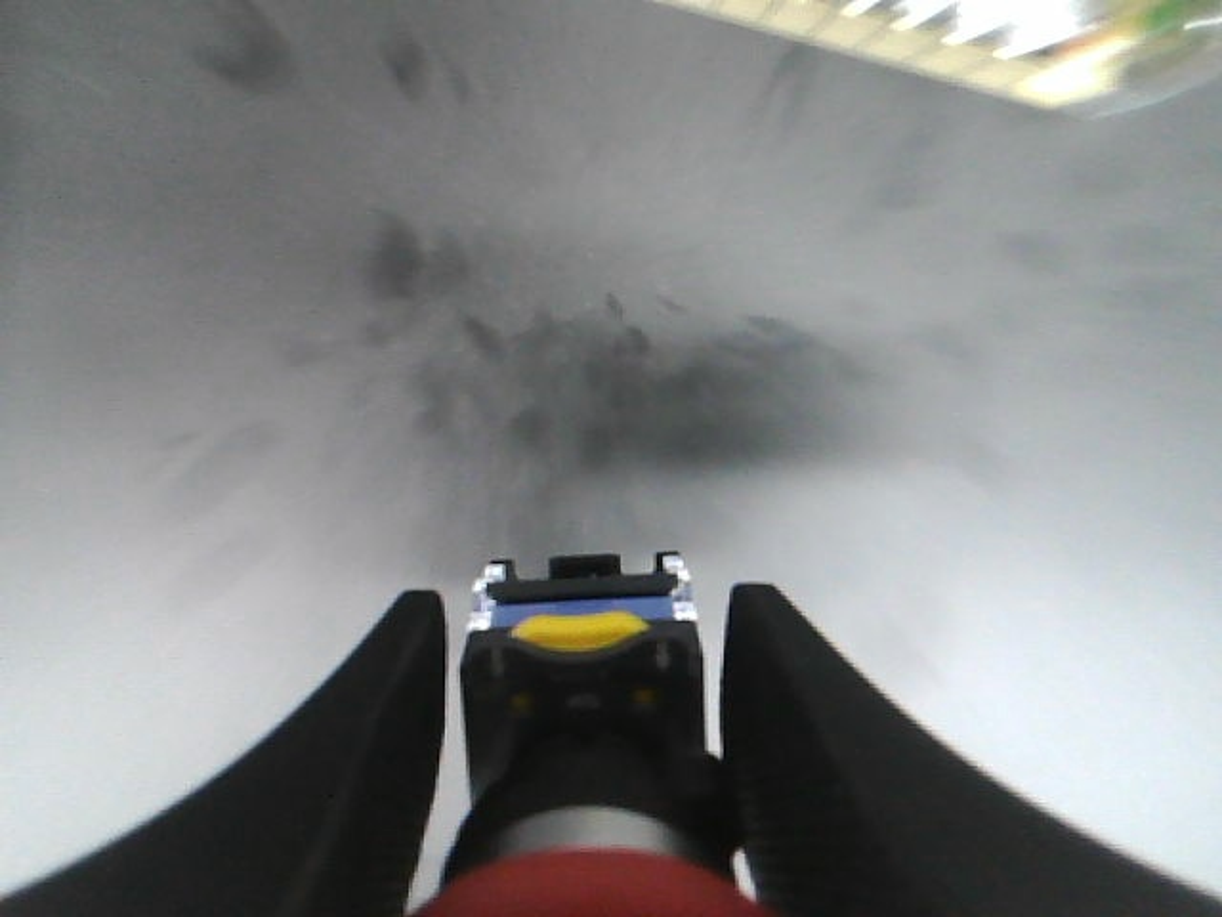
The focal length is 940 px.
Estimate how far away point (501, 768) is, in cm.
10.5
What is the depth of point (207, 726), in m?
0.203
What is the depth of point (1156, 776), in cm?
19.3
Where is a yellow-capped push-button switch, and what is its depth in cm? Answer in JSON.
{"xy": [554, 631], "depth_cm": 11.9}
